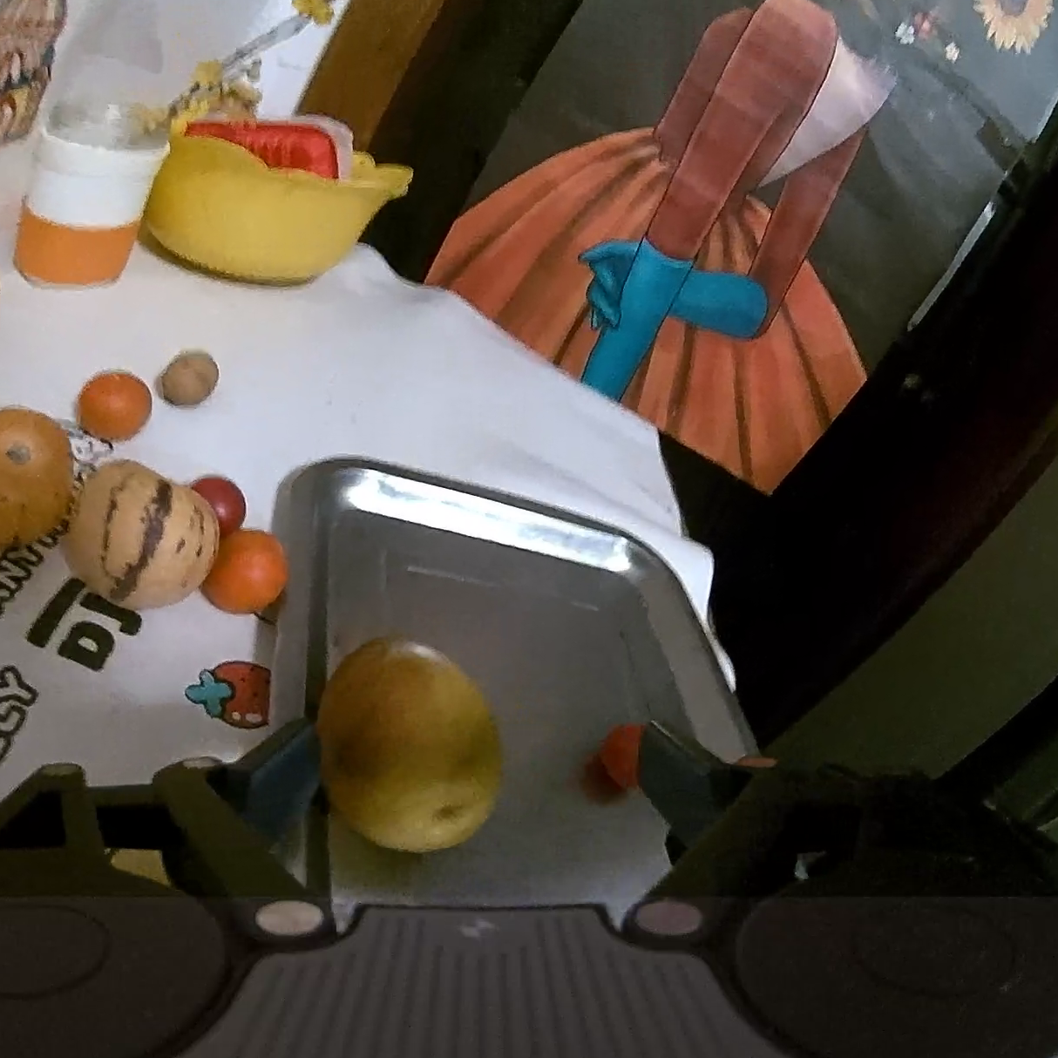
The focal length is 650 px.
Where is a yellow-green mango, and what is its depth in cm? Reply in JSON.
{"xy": [410, 746], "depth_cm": 15.6}
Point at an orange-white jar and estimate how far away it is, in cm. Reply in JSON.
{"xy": [82, 219], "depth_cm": 27.6}
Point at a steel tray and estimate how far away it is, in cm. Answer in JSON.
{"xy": [465, 528], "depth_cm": 31.5}
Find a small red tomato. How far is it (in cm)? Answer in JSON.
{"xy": [615, 759], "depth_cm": 23.4}
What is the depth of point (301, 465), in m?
0.299
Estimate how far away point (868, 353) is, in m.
0.768
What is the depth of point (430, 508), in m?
0.307
